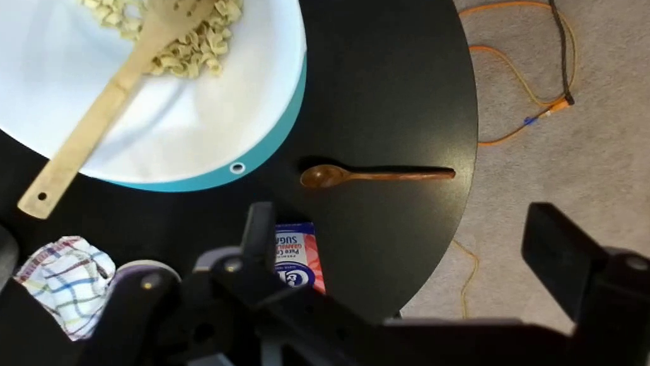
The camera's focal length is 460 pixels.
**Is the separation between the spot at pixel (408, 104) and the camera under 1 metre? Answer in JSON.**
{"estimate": true}

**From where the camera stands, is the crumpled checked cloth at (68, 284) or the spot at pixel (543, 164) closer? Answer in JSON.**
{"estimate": "crumpled checked cloth at (68, 284)"}

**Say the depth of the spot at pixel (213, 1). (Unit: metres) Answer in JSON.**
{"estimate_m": 0.475}

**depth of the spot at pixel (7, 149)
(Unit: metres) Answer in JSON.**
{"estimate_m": 0.574}

